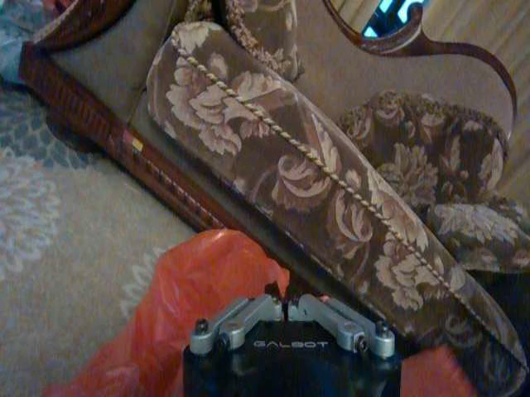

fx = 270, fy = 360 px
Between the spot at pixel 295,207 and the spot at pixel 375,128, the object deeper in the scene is the spot at pixel 375,128.
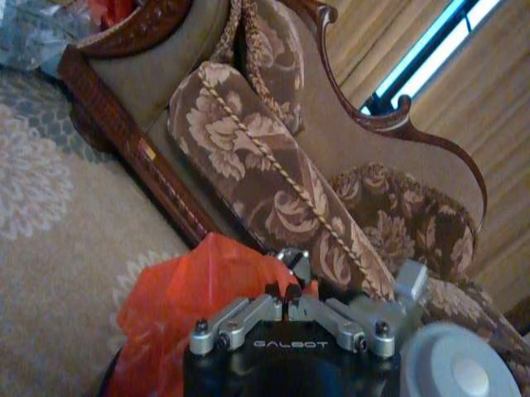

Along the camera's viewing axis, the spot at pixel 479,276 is 2.40 m out.
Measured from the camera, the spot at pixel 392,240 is 1.36 m away.
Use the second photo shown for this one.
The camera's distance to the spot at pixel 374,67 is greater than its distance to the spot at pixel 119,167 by 1.10 m.
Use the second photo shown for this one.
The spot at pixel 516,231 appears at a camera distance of 2.23 m.
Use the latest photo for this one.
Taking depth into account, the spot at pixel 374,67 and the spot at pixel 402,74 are 0.33 m apart.
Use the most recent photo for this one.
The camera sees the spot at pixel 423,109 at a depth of 2.05 m.
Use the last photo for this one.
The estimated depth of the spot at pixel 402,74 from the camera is 2.15 m.
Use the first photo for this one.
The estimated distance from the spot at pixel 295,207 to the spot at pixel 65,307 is 0.52 m.
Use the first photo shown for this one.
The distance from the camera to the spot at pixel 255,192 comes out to 0.66 m.
